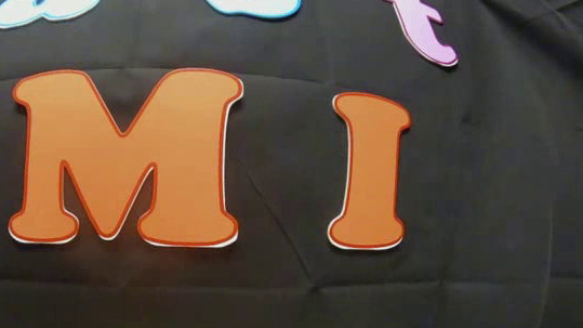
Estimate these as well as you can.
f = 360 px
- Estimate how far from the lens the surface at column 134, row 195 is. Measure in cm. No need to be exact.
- Depth: 50 cm.
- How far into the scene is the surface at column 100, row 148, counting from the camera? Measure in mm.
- About 489 mm from the camera.
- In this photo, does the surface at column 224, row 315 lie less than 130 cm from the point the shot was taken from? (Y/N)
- Y
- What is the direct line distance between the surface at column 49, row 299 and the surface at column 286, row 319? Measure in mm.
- roughly 426 mm
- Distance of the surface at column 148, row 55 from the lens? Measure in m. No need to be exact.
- Roughly 0.56 m.
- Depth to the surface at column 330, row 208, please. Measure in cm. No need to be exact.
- About 62 cm.
